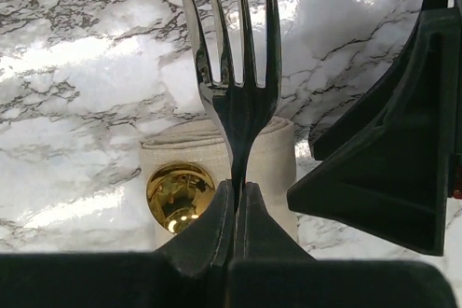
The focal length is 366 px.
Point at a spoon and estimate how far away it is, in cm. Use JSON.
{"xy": [178, 196], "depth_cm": 20.4}
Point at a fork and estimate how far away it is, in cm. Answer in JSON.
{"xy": [235, 90], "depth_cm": 12.4}
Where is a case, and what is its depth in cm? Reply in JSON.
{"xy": [277, 156], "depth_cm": 21.1}
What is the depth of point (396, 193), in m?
0.16
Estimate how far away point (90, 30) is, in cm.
20.0
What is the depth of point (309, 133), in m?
0.24
